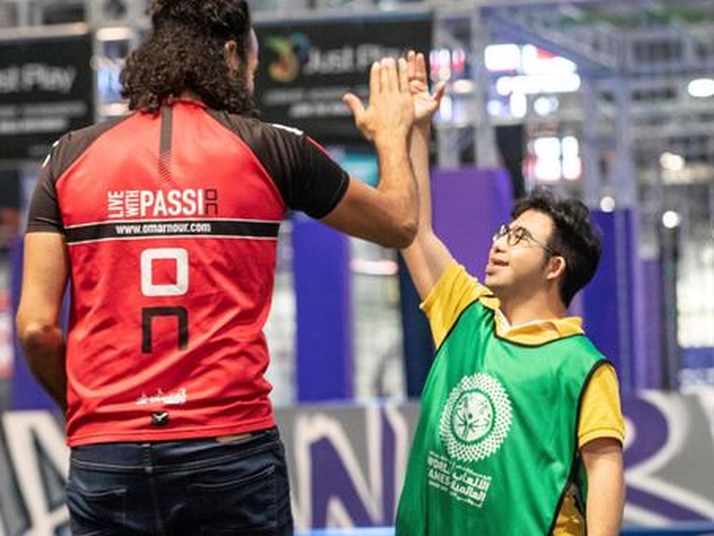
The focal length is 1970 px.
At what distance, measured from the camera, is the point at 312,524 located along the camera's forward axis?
12.2 meters

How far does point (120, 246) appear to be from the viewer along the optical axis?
137 inches

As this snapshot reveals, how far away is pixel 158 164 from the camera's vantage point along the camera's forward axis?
11.4ft

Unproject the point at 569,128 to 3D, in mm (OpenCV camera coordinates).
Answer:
(2524, -1655, 23568)

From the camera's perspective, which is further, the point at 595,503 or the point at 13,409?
the point at 13,409

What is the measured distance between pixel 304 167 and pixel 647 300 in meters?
17.3

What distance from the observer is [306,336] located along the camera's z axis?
15.4 m

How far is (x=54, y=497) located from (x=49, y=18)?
44.6 ft

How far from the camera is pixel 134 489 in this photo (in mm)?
3409

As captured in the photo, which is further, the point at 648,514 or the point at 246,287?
the point at 648,514

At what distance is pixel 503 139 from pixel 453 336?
50.2 feet

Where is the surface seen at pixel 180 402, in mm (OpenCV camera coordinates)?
(-307, 235, 3411)

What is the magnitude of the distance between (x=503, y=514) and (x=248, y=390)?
0.72 metres

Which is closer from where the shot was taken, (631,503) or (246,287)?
(246,287)

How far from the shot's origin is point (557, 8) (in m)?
15.8

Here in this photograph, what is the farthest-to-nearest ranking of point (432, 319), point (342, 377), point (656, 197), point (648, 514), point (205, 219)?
point (656, 197)
point (342, 377)
point (648, 514)
point (432, 319)
point (205, 219)

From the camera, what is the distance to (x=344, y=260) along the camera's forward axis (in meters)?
15.4

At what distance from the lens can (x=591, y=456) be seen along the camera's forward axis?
12.9 feet

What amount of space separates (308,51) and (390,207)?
12373 mm

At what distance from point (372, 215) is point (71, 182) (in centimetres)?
56

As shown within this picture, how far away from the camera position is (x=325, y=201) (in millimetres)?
3589

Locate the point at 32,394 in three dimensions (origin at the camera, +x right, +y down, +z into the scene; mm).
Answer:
(-2552, 997, 15341)

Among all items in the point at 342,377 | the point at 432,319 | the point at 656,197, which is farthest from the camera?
the point at 656,197
